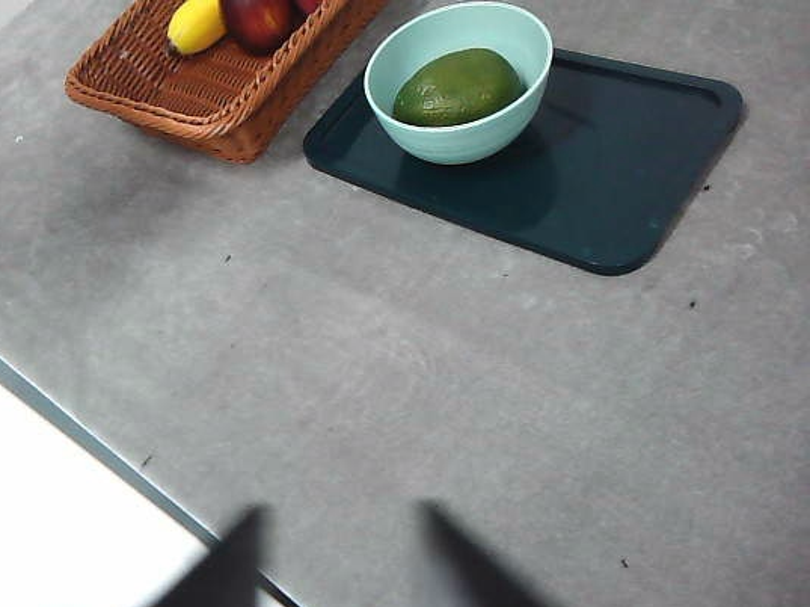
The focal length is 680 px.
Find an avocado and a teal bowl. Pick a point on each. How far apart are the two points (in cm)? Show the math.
Avocado: pixel (469, 83), depth ≈ 43.1 cm
Teal bowl: pixel (506, 29), depth ≈ 44.9 cm
Offset across the image ≈ 5.1 cm
Depth offset = 44.9 − 43.1 = 1.8 cm
Distance = √(offset across the image² + depth offset²) = √(5.1² + 1.8²) = 5.4 cm
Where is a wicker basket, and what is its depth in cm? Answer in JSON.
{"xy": [217, 82], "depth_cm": 57.8}
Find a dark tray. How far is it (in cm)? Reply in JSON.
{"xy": [590, 189], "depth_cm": 42.8}
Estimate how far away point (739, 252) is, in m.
0.385
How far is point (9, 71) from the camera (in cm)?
70.0
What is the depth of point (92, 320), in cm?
49.2
